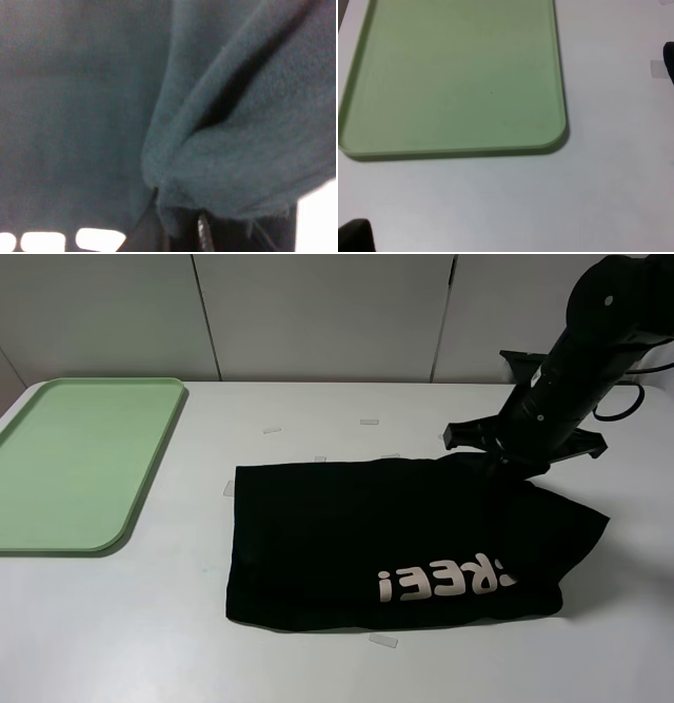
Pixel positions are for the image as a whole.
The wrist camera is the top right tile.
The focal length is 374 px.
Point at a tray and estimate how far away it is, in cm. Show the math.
Pixel: (454, 74)
Edges: (347, 80), (562, 80)
Size in the image = 562 - 347 = 215 px
Physical size ≈ 25.7 cm
Depth = focal length × physical size / size in the image = 374 × 25.7 / 215 = 44.7 cm
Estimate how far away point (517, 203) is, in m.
0.364
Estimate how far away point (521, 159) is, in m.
0.389
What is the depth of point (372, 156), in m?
0.401
